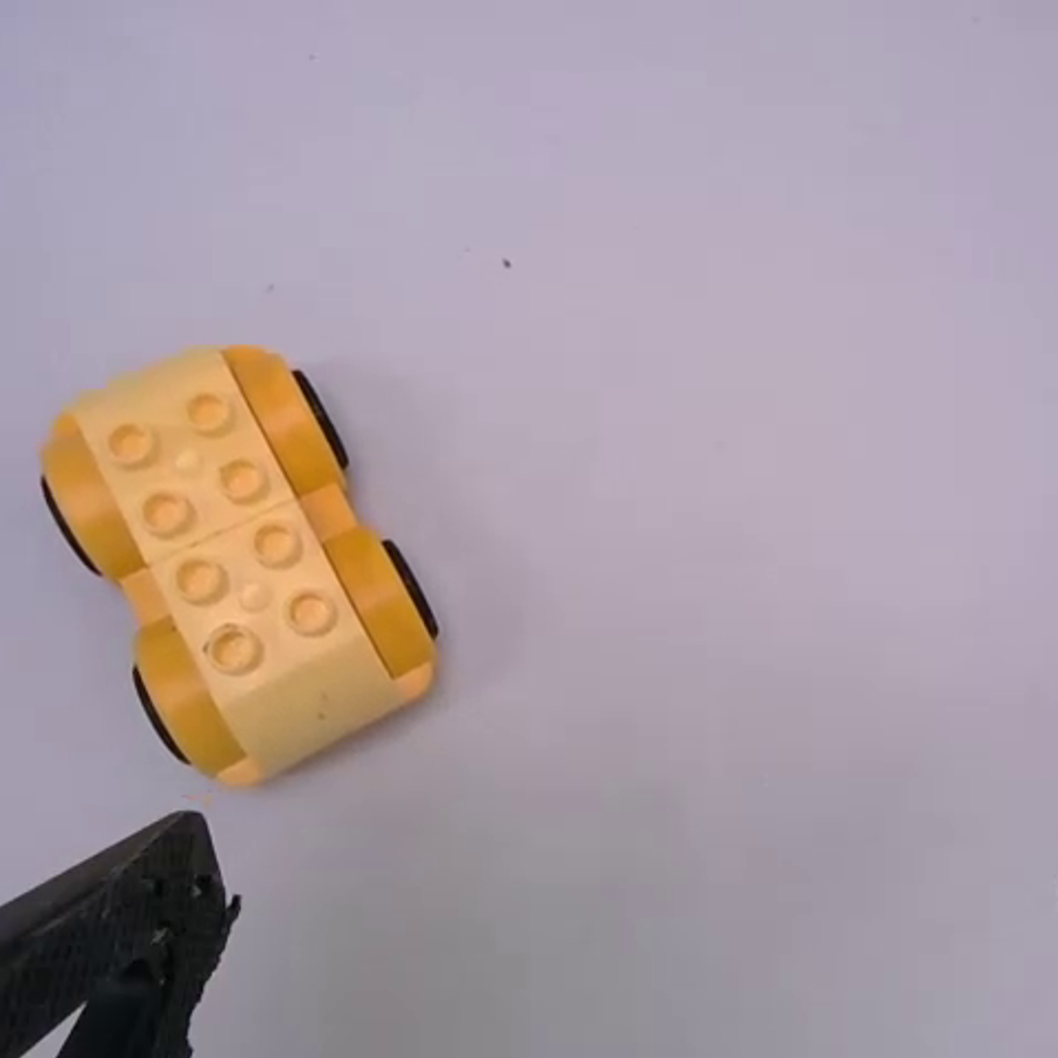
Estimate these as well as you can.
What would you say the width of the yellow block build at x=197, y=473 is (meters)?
0.050

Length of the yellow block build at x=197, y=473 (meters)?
0.088

